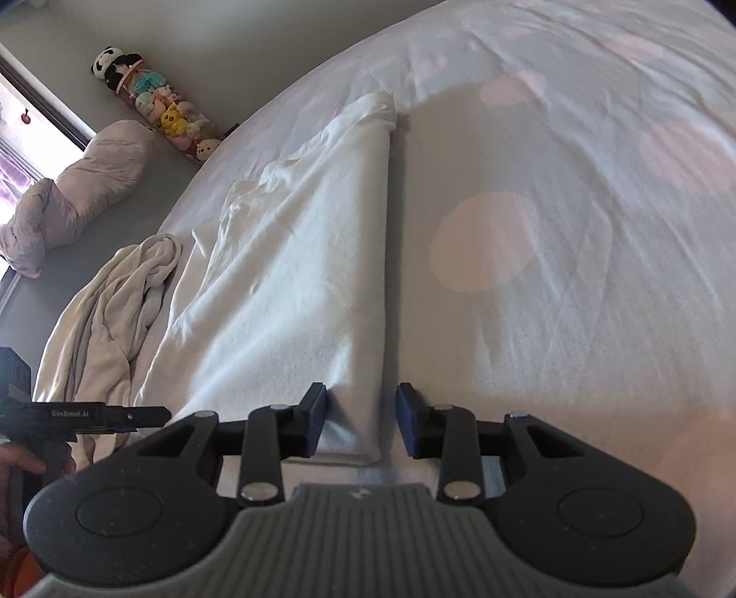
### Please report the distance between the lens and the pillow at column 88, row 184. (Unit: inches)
About 45.8in.

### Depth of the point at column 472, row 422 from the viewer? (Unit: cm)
About 8.3cm.

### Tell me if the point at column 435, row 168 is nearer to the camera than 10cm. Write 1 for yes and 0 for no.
0

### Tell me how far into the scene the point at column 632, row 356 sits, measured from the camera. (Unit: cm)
About 9.8cm.

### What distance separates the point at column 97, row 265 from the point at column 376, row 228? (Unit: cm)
About 168.6cm.

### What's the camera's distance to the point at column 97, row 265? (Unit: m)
About 1.281m.

